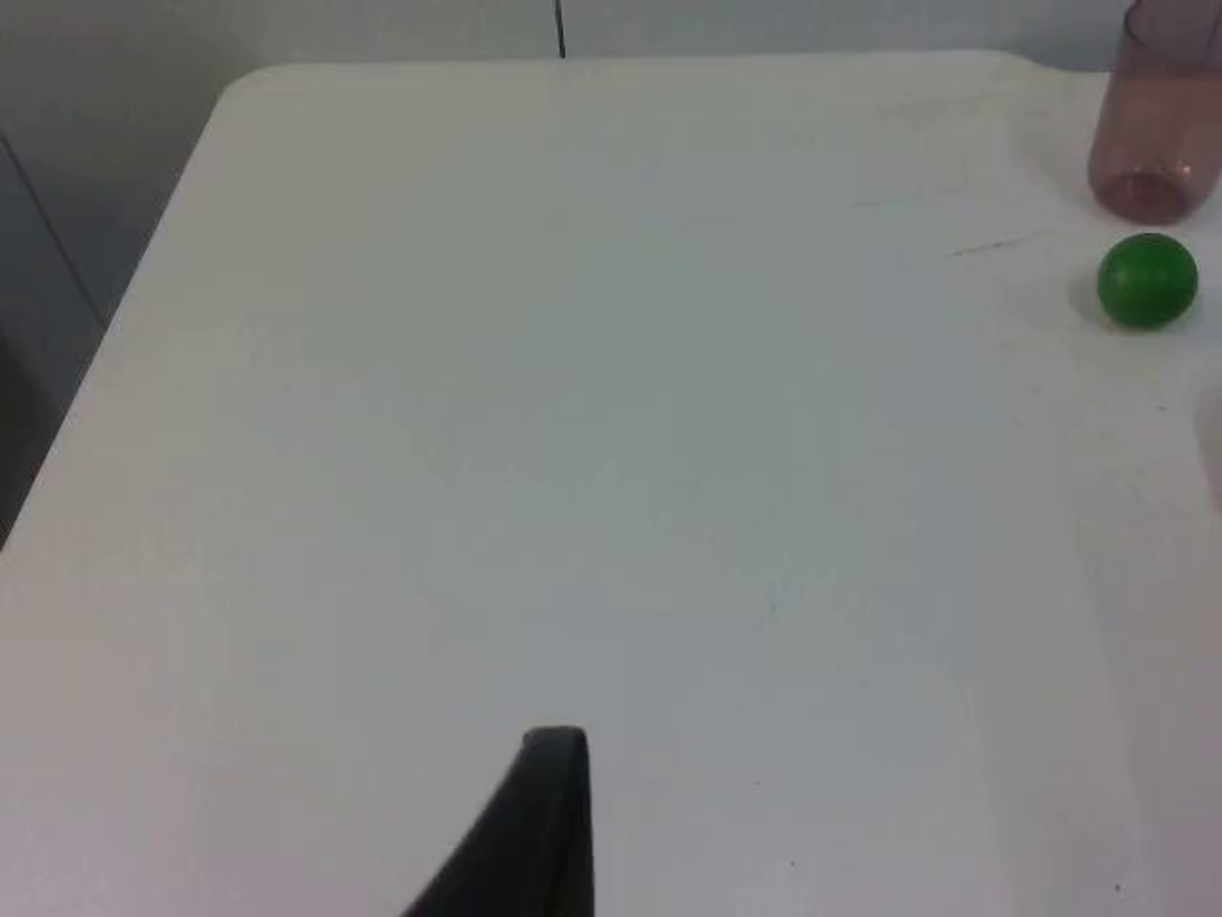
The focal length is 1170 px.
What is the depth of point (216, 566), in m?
0.515
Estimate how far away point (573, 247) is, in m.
0.658
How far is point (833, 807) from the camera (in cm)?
42.3
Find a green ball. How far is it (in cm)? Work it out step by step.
Position in the image: (1146, 281)
Opposite edges: (1147, 234), (1147, 331)
Apparent span = 331 - 234 = 97 px
Physical span ~ 4.7 cm
Distance from the camera = focal length * physical span / apparent span = 1170 * 4.7 / 97 = 56.7 cm
